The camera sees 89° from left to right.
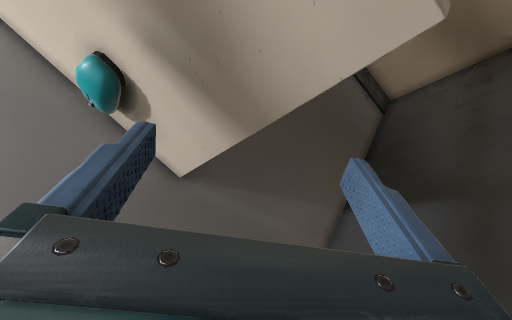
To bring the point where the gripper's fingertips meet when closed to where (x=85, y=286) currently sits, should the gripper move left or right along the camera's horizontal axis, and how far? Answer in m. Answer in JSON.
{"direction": "left", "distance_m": 0.030}

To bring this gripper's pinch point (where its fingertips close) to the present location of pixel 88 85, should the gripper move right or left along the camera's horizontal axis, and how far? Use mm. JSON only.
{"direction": "left", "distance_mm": 224}

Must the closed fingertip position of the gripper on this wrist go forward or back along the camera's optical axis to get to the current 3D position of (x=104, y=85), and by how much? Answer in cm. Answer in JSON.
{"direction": "forward", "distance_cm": 19.5}

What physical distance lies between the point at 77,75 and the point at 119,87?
5.3cm

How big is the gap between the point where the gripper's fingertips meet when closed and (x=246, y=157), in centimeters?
48.8

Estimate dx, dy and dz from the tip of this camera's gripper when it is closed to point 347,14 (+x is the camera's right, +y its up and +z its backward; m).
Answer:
(0.058, 0.089, -0.012)

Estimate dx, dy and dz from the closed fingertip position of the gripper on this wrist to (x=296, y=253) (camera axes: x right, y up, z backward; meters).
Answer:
(0.011, -0.025, 0.088)

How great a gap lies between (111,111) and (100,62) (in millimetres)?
100

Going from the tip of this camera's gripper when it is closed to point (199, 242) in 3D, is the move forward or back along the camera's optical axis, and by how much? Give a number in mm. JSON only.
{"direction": "back", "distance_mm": 91}

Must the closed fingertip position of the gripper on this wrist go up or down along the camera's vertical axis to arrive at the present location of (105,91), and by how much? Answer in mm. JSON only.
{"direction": "up", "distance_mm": 90}

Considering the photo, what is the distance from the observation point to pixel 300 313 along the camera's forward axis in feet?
0.17

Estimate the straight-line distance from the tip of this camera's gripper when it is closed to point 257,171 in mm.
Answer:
497

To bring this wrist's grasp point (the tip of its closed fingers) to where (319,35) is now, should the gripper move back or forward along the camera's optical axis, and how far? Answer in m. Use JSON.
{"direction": "forward", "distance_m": 0.031}

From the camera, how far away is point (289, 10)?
0.18 meters

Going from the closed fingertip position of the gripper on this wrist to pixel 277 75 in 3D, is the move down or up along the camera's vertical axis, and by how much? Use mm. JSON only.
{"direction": "up", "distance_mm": 71}

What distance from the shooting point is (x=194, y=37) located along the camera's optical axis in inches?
9.65

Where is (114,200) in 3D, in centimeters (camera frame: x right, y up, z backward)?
(-5.4, -1.6, -10.1)

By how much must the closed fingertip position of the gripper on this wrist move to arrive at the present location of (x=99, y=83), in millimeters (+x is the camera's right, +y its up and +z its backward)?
(-205, 98, -193)

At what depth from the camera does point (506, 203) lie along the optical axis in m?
0.47
